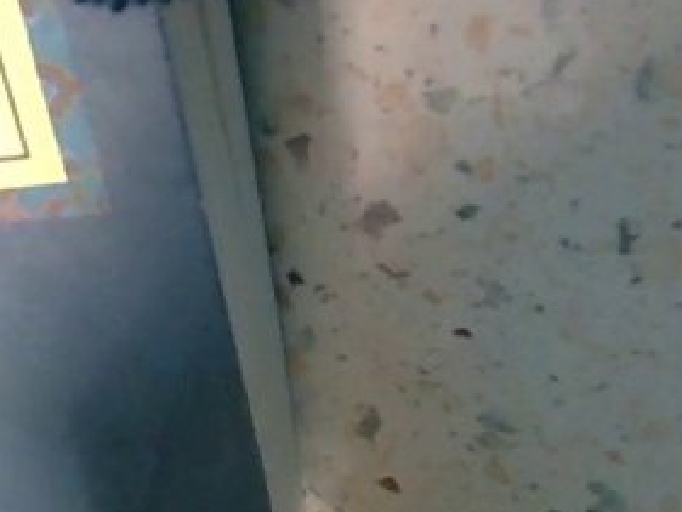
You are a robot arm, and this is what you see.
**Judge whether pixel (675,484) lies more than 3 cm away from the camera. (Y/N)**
Y

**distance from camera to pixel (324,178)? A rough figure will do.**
About 8 cm

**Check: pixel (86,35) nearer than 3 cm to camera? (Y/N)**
N

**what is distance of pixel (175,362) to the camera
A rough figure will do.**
About 7 cm

